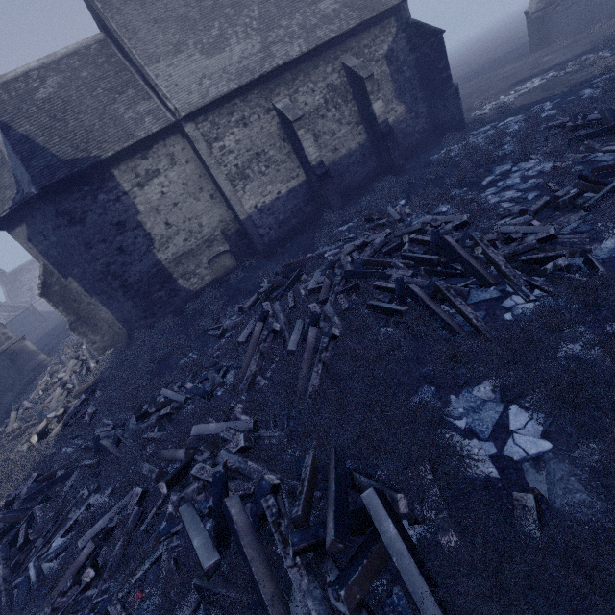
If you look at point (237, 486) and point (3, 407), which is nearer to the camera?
point (237, 486)

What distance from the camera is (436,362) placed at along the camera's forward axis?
17.3 feet

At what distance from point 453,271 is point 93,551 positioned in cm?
862

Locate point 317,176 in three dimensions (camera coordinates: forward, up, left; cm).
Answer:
(1483, 633, -49)

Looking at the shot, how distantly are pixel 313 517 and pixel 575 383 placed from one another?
146 inches

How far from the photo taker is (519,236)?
6312 millimetres

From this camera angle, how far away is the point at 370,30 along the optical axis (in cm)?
1525

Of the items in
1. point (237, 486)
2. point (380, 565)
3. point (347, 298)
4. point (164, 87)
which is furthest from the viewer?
point (164, 87)

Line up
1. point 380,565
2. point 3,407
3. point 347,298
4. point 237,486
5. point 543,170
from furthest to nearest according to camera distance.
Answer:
point 3,407 > point 543,170 > point 347,298 > point 237,486 > point 380,565

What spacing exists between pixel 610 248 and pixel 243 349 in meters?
8.11

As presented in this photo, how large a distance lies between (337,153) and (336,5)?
259 inches

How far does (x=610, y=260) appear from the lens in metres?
5.37

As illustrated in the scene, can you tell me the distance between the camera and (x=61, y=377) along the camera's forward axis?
49.4 feet

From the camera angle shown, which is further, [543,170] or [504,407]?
[543,170]

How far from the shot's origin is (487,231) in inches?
294

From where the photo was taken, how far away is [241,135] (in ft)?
45.6

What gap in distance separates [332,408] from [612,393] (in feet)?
11.5

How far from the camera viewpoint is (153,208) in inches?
537

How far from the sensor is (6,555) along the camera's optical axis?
6266 millimetres

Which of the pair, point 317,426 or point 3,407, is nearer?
point 317,426

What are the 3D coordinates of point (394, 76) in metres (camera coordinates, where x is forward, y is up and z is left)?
(16.41, 12.33, -4.64)

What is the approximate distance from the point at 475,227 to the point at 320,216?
31.9 feet

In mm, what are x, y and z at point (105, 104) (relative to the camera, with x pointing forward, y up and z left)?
(12836, 8484, 8444)
